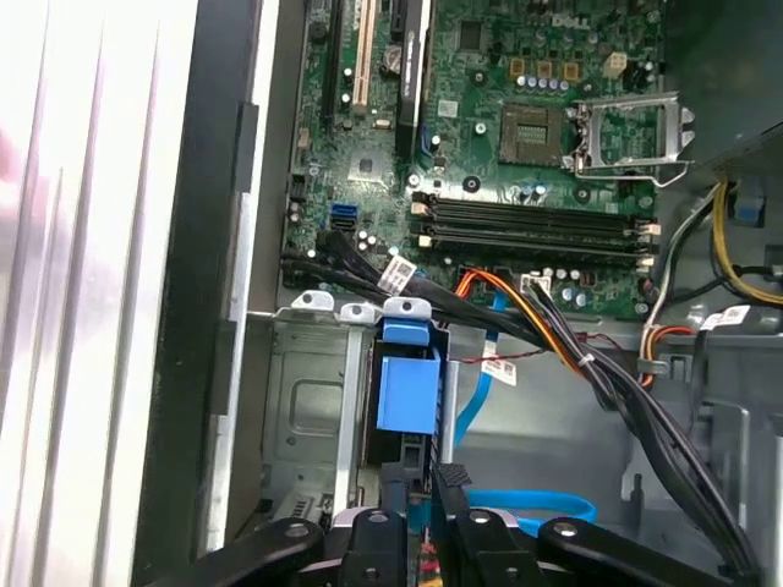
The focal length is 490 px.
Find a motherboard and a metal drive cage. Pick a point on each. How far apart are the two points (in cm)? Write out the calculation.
Motherboard: at (538, 124), depth ≈ 32.6 cm
Metal drive cage: at (307, 417), depth ≈ 32.6 cm
Gap across the image ≈ 25.1 cm
Depth gap = 32.6 - 32.6 = 0.0 cm
Total distance = sqrt(gap across the image^2 + depth gap^2) = sqrt(25.1^2 + 0.0^2) = 25.1 cm
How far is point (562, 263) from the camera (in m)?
0.314
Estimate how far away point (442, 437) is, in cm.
18.4
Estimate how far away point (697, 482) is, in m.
0.216
